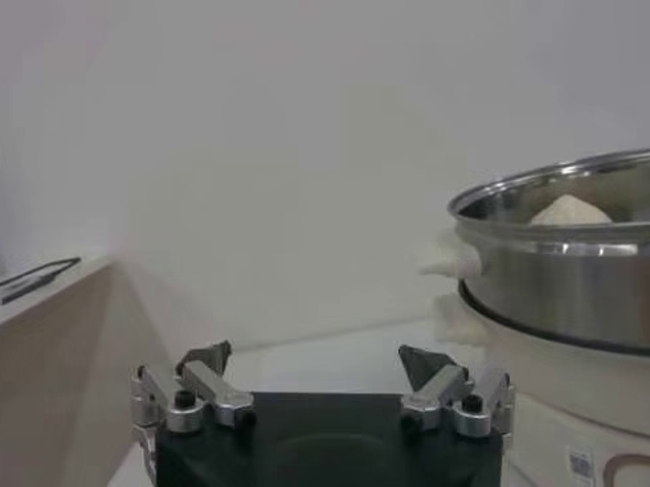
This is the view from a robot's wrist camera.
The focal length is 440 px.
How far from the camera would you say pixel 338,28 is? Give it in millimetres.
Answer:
About 607 millimetres
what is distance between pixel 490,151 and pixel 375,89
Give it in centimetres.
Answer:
About 19 centimetres
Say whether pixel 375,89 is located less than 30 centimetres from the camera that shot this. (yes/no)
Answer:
No
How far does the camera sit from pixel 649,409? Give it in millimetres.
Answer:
About 244 millimetres
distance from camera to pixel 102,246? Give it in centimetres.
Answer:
About 67 centimetres
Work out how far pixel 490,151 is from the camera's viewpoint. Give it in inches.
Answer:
About 25 inches
